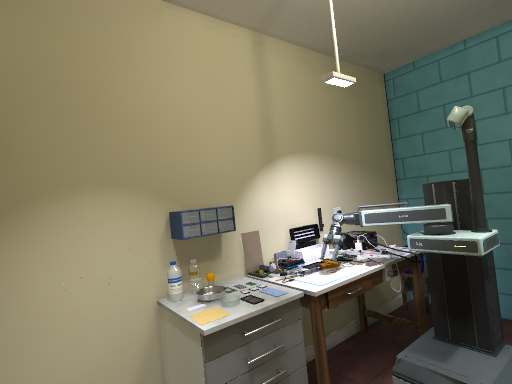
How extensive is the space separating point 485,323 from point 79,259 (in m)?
2.11

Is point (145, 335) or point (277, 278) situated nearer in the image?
point (145, 335)

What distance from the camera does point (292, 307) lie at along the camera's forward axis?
1442mm

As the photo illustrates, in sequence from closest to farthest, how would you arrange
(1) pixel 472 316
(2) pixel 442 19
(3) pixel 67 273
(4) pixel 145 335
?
(3) pixel 67 273 → (4) pixel 145 335 → (1) pixel 472 316 → (2) pixel 442 19

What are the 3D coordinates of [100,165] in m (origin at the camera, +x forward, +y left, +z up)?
(1.454, 0.771, 0.131)

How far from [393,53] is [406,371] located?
8.432 feet

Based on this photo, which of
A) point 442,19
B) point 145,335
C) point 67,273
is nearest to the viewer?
point 67,273

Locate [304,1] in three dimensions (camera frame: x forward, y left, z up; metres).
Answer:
(1.863, -0.308, 1.211)

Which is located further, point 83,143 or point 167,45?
point 167,45

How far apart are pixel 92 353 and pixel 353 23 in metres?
2.61

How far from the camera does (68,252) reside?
1344 mm

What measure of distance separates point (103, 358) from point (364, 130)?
107.10 inches

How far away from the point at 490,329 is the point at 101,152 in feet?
7.33

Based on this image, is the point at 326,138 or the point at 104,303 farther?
the point at 326,138

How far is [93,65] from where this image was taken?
1.47 metres

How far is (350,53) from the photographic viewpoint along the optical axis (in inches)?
103.76

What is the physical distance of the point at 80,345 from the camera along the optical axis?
1342 millimetres

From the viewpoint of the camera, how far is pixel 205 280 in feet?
5.71

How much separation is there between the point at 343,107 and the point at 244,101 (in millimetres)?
1133

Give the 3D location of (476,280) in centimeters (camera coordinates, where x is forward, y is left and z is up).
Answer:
(160.5, -120.7, -48.4)

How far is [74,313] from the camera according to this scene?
1338 millimetres

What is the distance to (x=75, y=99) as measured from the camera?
1413 mm

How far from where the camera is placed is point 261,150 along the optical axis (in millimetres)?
2081
